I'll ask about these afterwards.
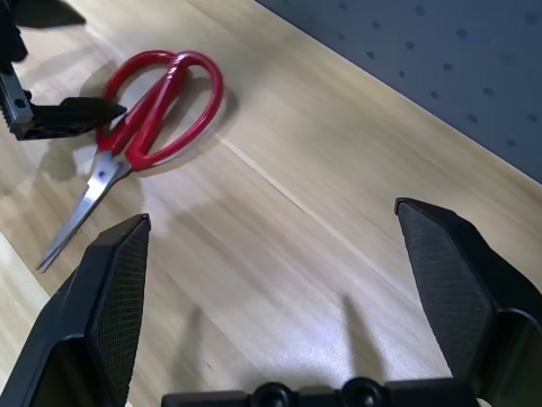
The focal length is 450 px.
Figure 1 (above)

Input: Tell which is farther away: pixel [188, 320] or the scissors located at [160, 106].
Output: the scissors located at [160, 106]
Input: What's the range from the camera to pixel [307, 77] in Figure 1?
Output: about 28.8 cm
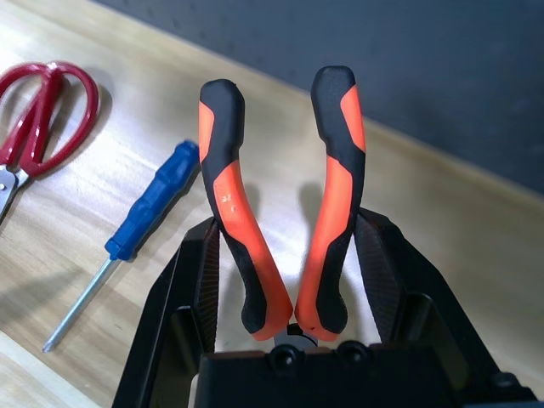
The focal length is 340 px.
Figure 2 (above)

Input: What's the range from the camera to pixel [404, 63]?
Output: about 16.5 cm
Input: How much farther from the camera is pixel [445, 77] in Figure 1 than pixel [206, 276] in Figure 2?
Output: 14.1 cm
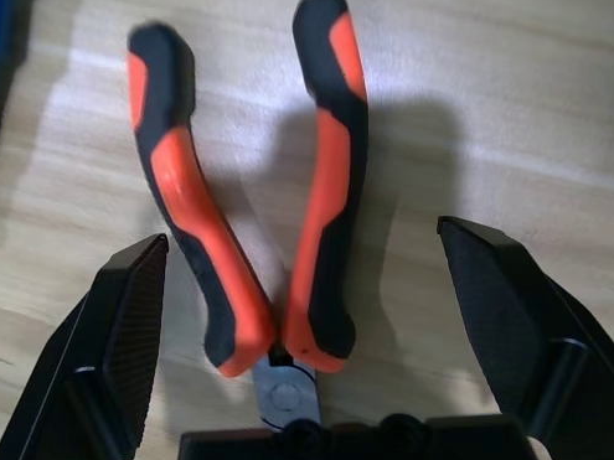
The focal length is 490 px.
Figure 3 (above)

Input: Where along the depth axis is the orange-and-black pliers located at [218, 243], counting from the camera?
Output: about 13.1 cm
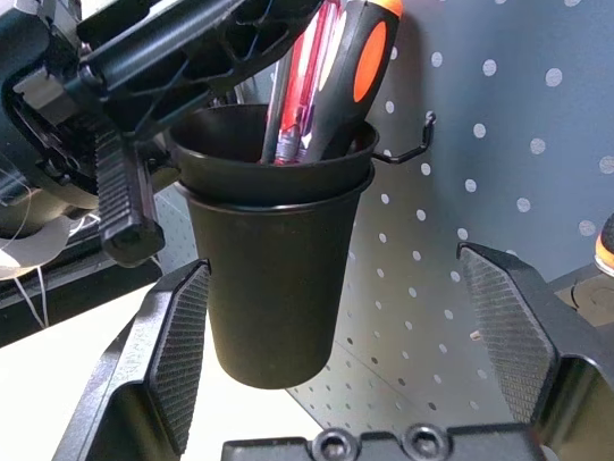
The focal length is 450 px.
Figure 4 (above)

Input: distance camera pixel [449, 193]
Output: about 22.8 cm
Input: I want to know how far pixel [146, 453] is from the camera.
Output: about 8.7 cm
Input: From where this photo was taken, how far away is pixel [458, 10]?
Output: about 20.0 cm
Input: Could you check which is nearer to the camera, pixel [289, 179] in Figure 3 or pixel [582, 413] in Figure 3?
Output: pixel [582, 413] in Figure 3
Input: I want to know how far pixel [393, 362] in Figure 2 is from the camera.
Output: about 6.2 cm
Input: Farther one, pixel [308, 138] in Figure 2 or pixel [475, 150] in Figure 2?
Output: pixel [308, 138] in Figure 2
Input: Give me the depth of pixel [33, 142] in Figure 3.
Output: about 14.6 cm
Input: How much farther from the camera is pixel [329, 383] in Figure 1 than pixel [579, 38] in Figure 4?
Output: 5.5 cm
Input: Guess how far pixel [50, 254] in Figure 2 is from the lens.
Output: about 21.8 cm
